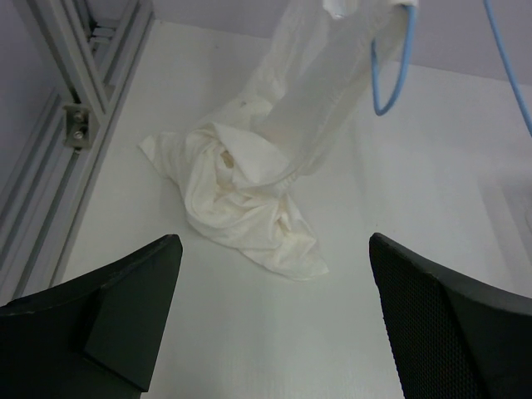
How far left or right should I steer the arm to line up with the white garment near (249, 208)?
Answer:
About 2.8 centimetres to the left, I think.
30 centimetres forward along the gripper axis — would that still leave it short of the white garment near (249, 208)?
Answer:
No
